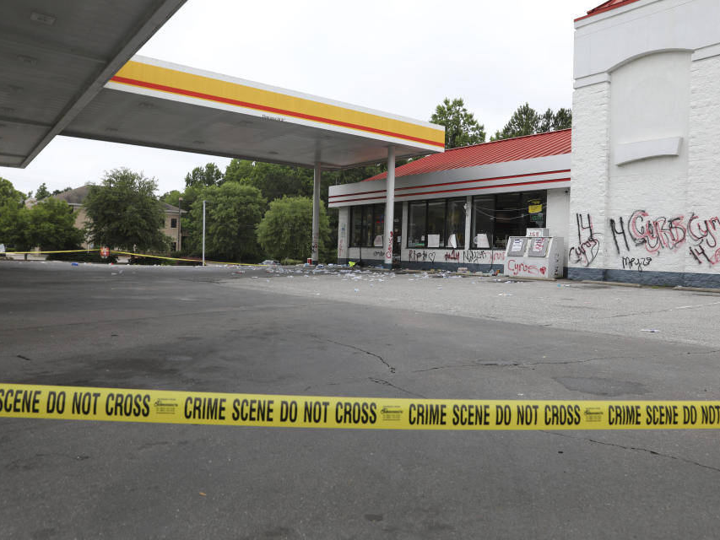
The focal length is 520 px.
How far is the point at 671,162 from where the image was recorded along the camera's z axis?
56.9ft

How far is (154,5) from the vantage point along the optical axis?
35.3ft

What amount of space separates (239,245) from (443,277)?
141ft

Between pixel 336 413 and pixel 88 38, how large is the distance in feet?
45.1

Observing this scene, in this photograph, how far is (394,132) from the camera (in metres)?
25.4

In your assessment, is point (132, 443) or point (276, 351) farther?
point (276, 351)

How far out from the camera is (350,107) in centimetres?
2371

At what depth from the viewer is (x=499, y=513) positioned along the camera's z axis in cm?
248

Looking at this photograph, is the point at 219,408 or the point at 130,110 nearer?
the point at 219,408

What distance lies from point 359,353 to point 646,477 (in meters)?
3.50

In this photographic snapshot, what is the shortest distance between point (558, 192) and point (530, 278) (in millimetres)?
4127

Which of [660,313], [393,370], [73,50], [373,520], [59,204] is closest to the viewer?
[373,520]

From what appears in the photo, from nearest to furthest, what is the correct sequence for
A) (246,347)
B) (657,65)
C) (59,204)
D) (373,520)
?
(373,520) < (246,347) < (657,65) < (59,204)

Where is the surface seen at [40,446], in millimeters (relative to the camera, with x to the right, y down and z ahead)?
(-1934, 1073, 3219)

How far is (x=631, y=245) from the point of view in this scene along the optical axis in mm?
18293

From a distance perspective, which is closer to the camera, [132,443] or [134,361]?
[132,443]

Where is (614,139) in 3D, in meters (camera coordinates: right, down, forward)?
(9.49, -4.87, 19.19)

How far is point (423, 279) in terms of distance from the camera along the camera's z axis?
2072 centimetres

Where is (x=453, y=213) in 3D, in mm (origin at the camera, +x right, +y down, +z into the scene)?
(4877, -2919, 26965)

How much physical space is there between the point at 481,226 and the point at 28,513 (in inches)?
959

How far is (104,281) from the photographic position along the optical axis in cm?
1732

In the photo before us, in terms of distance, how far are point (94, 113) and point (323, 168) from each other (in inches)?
632

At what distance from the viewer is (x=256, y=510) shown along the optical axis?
2.48m
